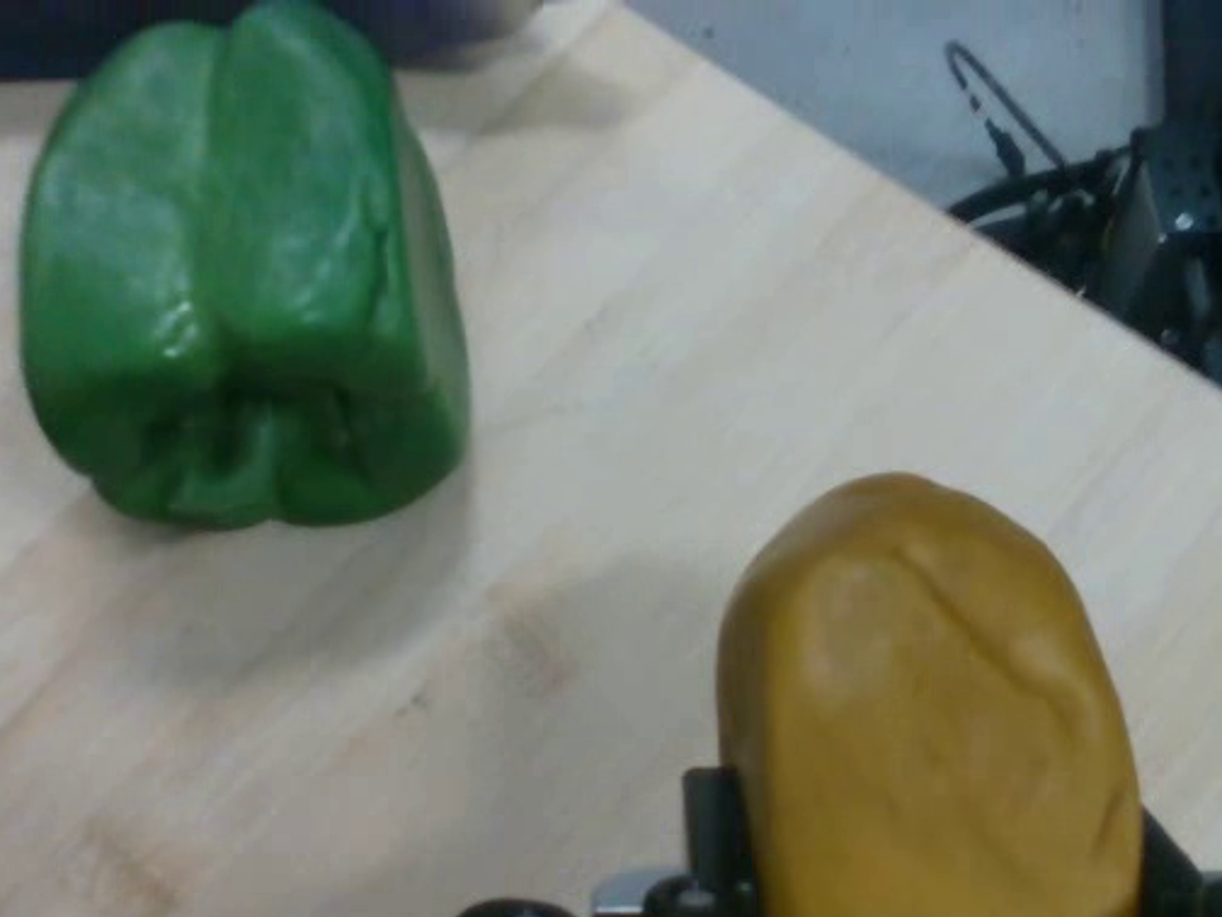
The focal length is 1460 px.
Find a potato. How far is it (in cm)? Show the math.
Position in the image: (934, 765)
Edges: (746, 831), (1126, 733)
Size in pixels = sqrt((1126 - 746)^2 + (831 - 733)^2) = 392 px
True size ≈ 4.1 cm
Depth = focal length * true size / size in pixels = 1460 * 4.1 / 392 = 15.3 cm
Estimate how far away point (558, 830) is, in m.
0.251
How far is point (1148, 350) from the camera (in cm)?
28.4
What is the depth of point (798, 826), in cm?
14.8
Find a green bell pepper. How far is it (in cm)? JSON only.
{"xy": [243, 263], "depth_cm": 22.5}
